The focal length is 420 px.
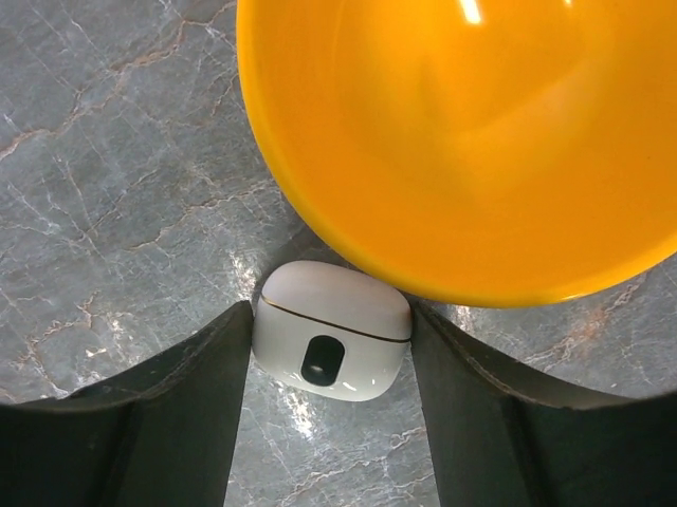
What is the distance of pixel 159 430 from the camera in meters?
0.07

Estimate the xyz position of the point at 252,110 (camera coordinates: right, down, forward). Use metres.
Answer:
(-0.018, -0.030, 0.086)

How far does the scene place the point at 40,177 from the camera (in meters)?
0.15

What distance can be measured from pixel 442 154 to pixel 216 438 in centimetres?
10.3

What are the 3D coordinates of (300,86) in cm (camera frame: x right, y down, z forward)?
(-0.9, -4.0, 9.9)

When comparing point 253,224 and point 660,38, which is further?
point 253,224

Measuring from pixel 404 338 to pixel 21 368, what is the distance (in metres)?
0.16

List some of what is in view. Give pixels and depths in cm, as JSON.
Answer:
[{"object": "yellow bowl", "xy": [465, 137], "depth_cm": 12.8}, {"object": "white charging case", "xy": [332, 330], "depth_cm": 13.3}]

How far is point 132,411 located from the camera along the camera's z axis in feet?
0.20

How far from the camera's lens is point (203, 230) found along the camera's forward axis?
0.505ft

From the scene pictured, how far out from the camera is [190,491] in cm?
8.7

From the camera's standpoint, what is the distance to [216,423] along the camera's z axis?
105 millimetres

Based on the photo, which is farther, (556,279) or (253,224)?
(253,224)

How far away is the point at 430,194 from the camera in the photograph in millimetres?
122

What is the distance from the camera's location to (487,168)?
124 mm

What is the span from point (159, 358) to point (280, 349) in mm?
47

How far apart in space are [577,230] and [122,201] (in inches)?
5.87

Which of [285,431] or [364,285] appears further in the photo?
[285,431]
